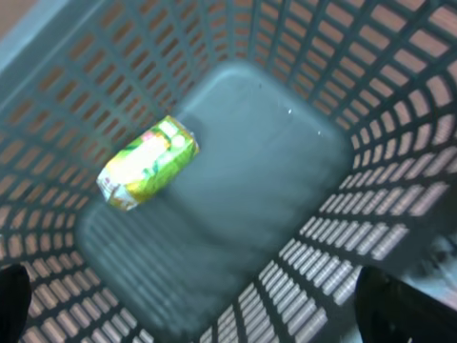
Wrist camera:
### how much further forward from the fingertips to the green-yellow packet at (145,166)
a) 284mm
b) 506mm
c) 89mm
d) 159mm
a) 284mm

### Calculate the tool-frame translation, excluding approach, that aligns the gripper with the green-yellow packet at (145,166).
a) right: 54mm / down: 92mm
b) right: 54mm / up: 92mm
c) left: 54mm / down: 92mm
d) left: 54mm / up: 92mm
c) left: 54mm / down: 92mm

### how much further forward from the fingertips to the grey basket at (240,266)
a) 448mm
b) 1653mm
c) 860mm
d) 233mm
d) 233mm

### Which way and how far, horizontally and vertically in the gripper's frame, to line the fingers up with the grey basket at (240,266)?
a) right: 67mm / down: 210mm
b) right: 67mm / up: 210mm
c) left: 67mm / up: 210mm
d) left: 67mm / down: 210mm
a) right: 67mm / down: 210mm

